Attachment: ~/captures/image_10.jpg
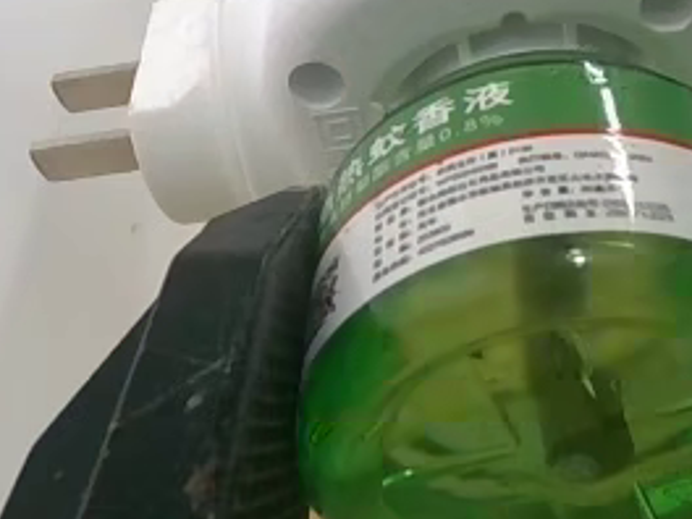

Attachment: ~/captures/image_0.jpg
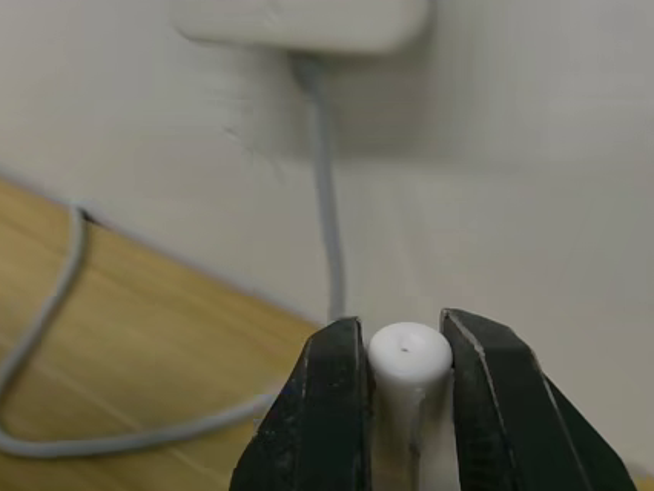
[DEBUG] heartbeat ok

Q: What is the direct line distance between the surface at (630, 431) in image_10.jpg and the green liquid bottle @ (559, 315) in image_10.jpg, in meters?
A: 0.012 m.
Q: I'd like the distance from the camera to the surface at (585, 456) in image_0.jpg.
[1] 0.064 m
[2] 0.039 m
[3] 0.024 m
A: [1] 0.064 m
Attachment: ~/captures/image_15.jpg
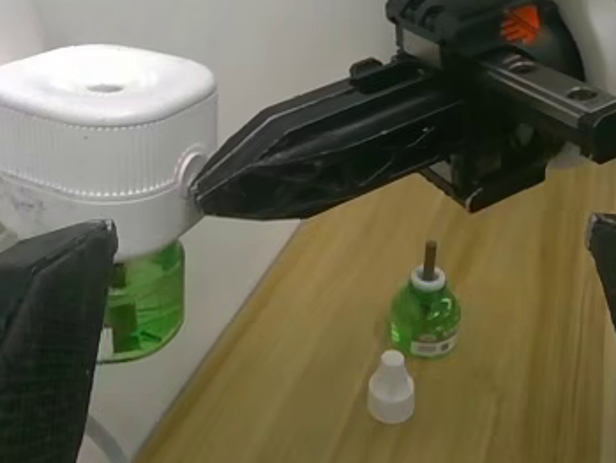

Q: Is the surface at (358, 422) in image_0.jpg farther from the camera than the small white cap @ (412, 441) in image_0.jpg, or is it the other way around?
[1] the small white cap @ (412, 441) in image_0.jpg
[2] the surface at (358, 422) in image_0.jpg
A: [1] the small white cap @ (412, 441) in image_0.jpg
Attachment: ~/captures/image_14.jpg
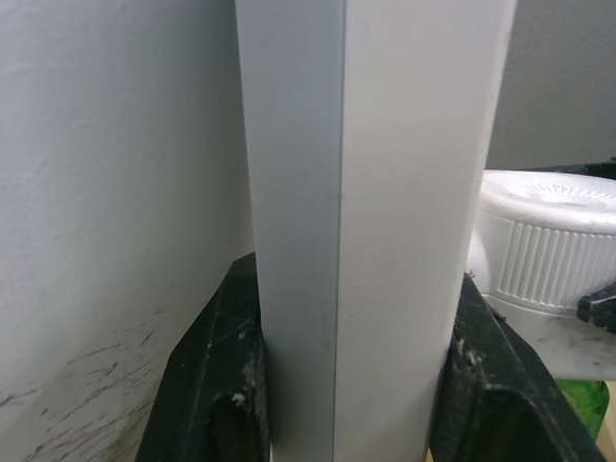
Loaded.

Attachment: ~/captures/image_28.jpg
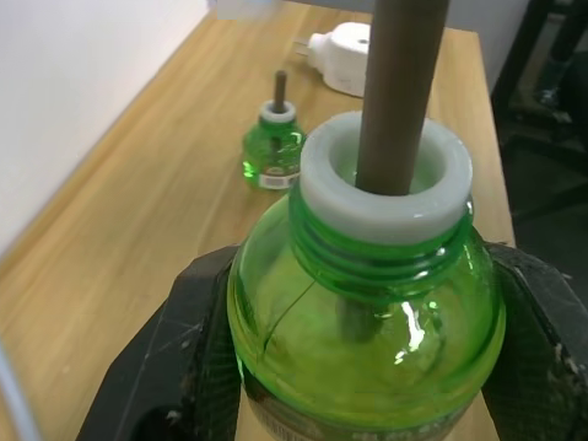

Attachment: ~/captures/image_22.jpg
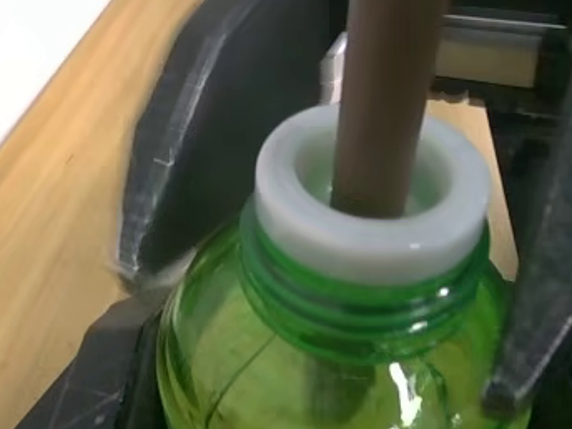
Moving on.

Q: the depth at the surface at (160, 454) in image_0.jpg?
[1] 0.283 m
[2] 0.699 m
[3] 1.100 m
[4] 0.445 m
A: [1] 0.283 m
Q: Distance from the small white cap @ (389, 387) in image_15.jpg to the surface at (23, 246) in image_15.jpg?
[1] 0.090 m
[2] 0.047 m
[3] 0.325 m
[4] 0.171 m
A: [3] 0.325 m
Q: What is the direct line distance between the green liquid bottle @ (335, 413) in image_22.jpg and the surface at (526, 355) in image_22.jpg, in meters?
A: 0.019 m.
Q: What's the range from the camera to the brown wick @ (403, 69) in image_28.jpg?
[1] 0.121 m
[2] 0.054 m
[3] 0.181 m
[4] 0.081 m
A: [2] 0.054 m
